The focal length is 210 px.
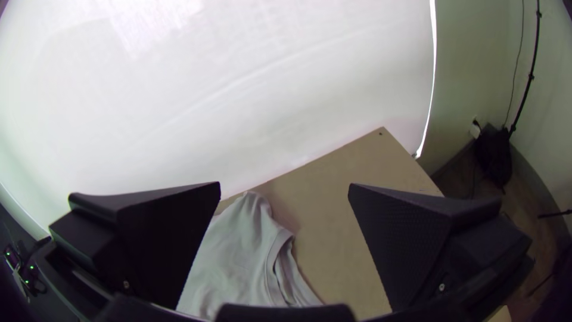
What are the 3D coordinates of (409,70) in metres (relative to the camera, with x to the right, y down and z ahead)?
(0.328, -0.173, 0.451)

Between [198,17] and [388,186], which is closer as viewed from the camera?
[198,17]

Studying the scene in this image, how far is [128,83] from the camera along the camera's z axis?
287mm

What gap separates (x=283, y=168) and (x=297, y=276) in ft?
0.89

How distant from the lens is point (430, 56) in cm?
44.4

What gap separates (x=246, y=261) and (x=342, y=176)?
261mm

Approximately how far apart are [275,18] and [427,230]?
351 mm

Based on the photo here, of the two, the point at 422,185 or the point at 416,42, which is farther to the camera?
the point at 416,42

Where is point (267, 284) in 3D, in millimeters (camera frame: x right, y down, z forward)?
(-31, 267, 295)

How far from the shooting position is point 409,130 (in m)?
0.61

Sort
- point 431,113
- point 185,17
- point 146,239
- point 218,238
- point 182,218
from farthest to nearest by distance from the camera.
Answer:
point 431,113
point 218,238
point 185,17
point 182,218
point 146,239

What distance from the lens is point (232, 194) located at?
0.51 m

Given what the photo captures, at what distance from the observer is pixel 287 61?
0.36m

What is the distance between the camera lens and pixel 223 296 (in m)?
0.29

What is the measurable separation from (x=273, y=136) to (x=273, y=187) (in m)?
0.12

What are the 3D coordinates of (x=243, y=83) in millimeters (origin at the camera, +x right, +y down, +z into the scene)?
(-75, -96, 363)

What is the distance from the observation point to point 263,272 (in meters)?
0.32

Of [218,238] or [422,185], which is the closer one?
[422,185]

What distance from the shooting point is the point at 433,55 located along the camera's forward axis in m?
0.44

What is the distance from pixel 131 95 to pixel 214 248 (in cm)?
35.7

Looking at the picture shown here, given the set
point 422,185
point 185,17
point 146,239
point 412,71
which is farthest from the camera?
point 412,71

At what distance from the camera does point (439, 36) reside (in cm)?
40.7

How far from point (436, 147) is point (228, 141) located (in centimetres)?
89.9
